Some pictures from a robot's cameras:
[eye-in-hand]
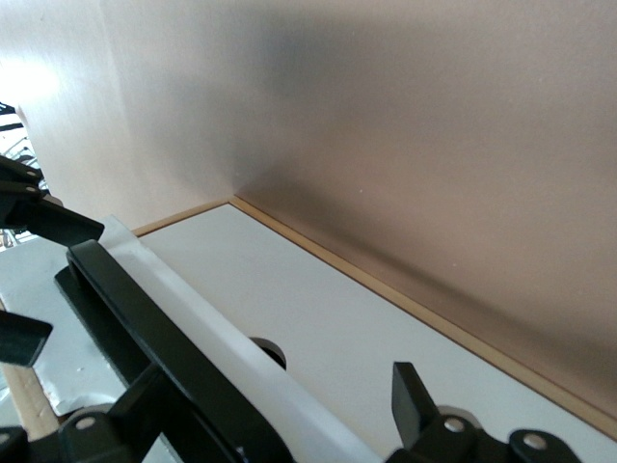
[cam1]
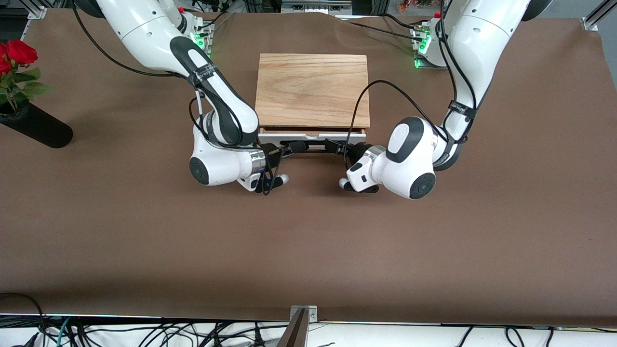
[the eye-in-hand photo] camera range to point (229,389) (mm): 139
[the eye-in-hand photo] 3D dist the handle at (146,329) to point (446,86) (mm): 174
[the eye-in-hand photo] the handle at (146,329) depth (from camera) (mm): 156
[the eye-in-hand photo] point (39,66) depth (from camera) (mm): 663
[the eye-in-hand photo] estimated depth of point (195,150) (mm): 378
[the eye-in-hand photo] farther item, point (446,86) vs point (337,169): point (337,169)
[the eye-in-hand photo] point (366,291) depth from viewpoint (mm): 248
